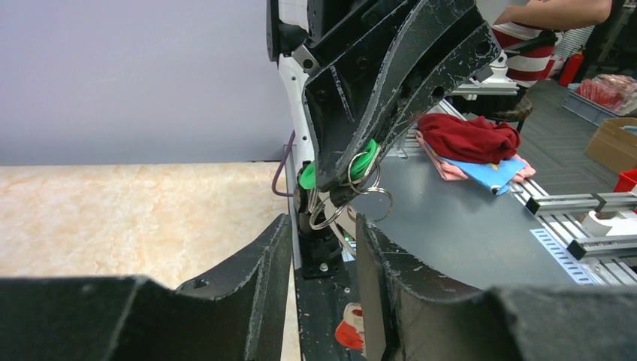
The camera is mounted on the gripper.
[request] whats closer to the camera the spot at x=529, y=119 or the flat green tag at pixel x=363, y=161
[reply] the flat green tag at pixel x=363, y=161
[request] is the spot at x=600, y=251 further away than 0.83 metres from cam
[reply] no
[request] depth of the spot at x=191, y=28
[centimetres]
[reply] about 63.5 centimetres
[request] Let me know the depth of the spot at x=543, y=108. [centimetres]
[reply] about 344.5 centimetres
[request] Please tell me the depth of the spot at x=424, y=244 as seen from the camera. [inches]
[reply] about 23.3 inches
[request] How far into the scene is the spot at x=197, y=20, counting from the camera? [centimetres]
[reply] about 62.9 centimetres
